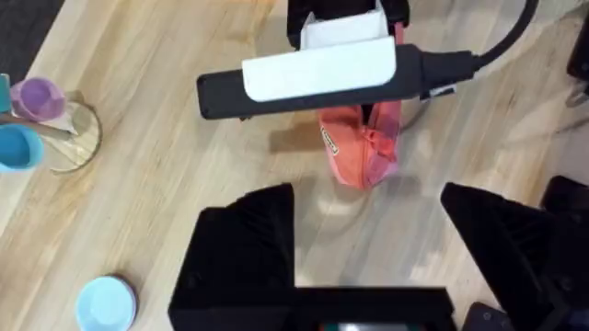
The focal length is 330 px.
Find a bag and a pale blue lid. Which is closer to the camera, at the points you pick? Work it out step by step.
Bag: at (359, 127), depth ≈ 34.7 cm
Pale blue lid: at (107, 302), depth ≈ 44.0 cm
Depths: 34.7 < 44.0
Closer to the camera: bag
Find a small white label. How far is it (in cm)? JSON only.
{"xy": [328, 141], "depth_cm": 40.5}
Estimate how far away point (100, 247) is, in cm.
46.0
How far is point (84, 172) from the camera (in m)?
0.48
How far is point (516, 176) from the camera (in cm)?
40.4
